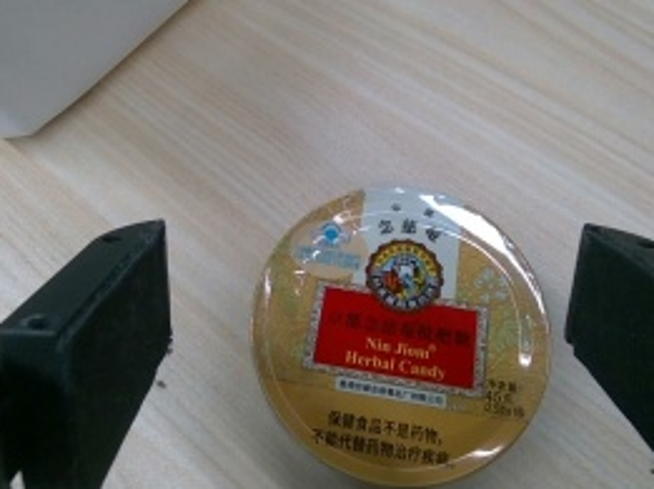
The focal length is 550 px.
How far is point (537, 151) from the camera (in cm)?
17.0
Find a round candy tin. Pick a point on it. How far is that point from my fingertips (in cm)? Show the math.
Where the fingertips would meet: pixel (358, 242), depth ≈ 11.2 cm
Round candy tin: pixel (402, 322), depth ≈ 12.6 cm
Ahead = object depth − fingertip depth = 12.6 − 11.2 = 1.4 cm
Right of the fingertips ≈ 1.1 cm
Down from the fingertips ≈ 1.9 cm
Total distance = √(ahead² + right² + down²) = √(1.4² + 1.1² + 1.9²) = 2.6 cm
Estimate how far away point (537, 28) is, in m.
0.188
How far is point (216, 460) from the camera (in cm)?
13.9
